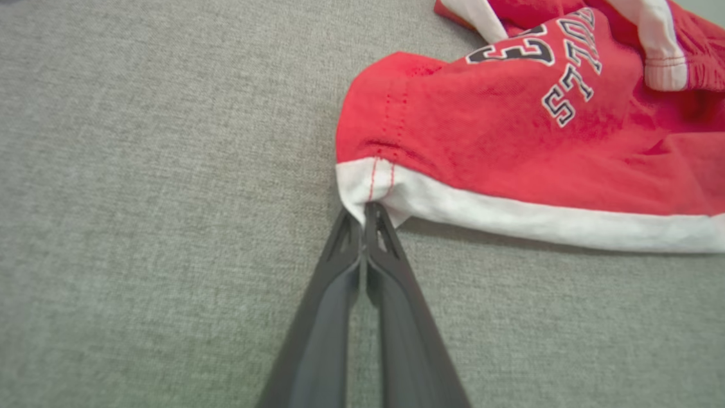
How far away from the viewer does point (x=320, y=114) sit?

12.3 cm

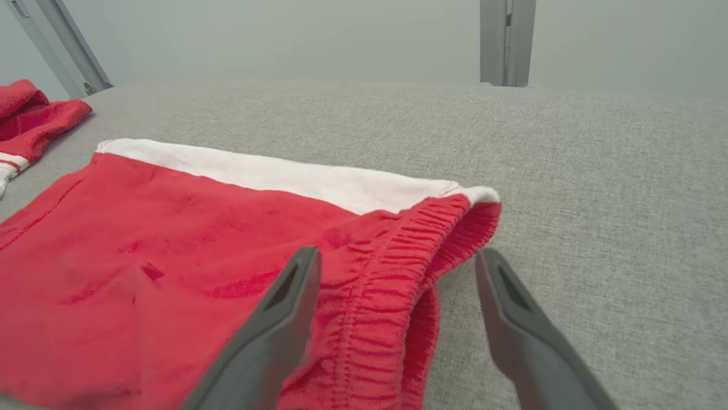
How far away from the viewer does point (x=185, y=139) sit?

33.5 cm

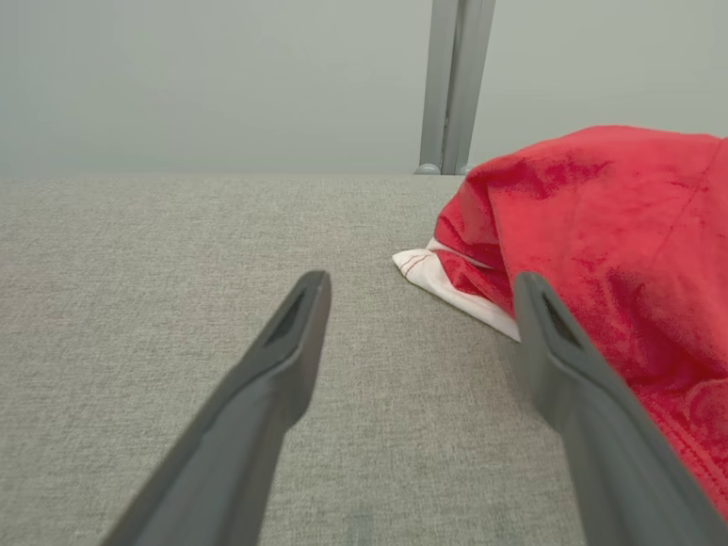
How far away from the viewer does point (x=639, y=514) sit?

5.7 cm

